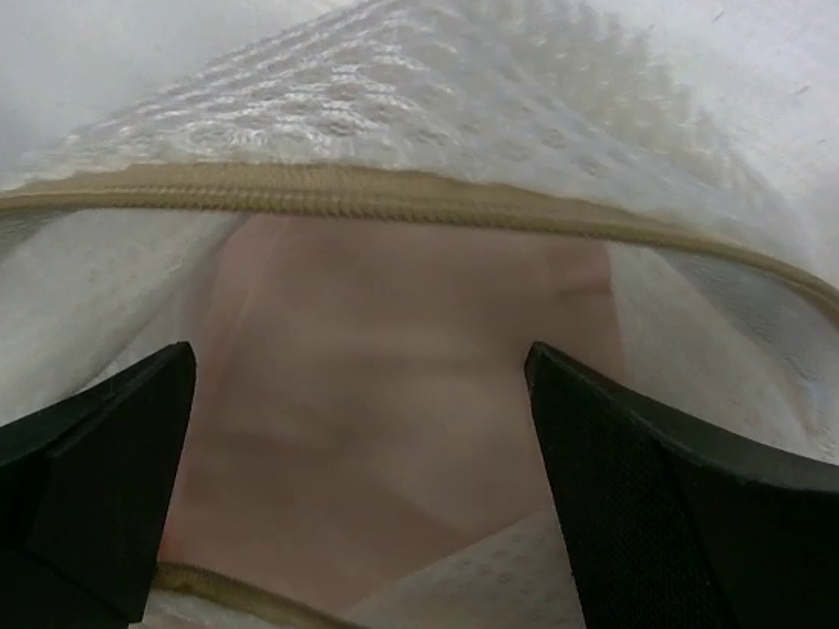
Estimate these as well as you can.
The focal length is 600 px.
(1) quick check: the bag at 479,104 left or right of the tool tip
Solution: right
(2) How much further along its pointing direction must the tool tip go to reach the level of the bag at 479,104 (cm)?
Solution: 6.2 cm
